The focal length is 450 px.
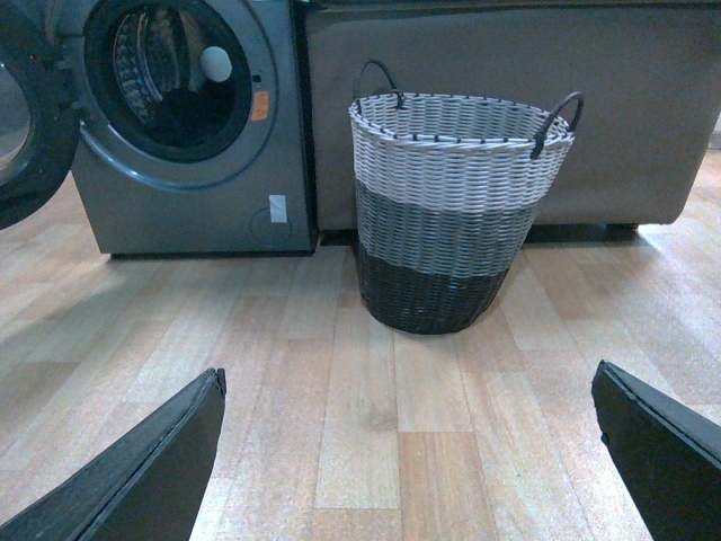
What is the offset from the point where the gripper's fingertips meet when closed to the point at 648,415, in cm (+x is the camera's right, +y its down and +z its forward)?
(4.6, 0.4, -1.6)

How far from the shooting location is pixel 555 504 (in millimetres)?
605

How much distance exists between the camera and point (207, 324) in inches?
38.22

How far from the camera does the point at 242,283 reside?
3.613 feet

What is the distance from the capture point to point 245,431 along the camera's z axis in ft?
2.378

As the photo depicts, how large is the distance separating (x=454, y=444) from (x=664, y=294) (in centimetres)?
69.8

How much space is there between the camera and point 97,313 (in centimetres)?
100.5

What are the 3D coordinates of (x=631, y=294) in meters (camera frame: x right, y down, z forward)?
(0.635, 0.044, 1.045)

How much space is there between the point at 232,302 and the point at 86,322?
1.037 ft

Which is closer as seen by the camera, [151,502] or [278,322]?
[151,502]

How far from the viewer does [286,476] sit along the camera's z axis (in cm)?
64.9

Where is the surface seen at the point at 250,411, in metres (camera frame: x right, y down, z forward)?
(-0.188, 0.232, 0.763)

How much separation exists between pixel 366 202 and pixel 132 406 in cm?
54.9

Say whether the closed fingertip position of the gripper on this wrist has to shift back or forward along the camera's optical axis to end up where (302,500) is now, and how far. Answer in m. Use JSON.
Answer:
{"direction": "forward", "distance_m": 0.513}

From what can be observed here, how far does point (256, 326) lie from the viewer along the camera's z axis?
3.167 ft

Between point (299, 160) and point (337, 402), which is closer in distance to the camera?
point (337, 402)

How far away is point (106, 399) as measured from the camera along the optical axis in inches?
31.20

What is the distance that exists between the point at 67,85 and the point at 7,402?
2.041ft

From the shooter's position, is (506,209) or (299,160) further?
(299,160)

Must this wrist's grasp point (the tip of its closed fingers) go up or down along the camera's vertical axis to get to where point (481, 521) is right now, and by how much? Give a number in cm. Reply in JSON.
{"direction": "down", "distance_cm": 30.1}

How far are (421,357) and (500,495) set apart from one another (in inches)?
12.10

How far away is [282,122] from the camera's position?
0.981m

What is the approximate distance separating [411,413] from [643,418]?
70.5 cm

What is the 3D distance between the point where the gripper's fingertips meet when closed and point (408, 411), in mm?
697

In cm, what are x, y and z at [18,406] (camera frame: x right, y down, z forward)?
(-60.0, 22.8, 77.8)

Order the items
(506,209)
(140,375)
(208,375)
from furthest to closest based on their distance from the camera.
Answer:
(140,375), (506,209), (208,375)

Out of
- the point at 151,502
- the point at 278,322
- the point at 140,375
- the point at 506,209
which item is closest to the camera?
the point at 151,502
